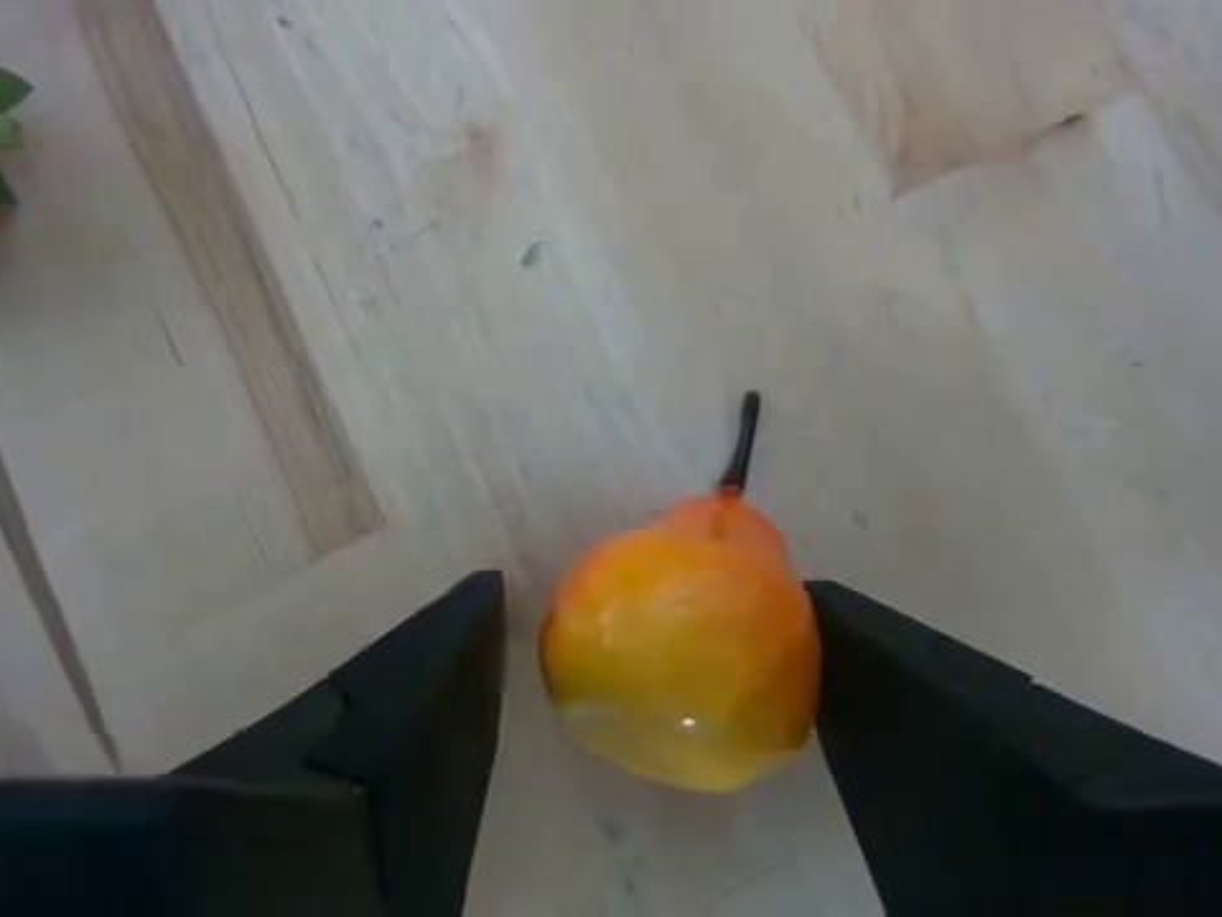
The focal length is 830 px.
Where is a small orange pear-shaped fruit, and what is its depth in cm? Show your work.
Position in the image: (683, 638)
Edge pixels: (538, 642), (795, 577)
Size in pixels = sqrt((795 - 538)^2 + (642 - 577)^2) = 265 px
Actual size: about 2.9 cm
Distance = focal length * actual size / size in pixels = 830 * 2.9 / 265 = 9.1 cm
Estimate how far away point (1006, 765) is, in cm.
6.3
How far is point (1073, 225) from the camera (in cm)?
12.2
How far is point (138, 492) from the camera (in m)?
0.110
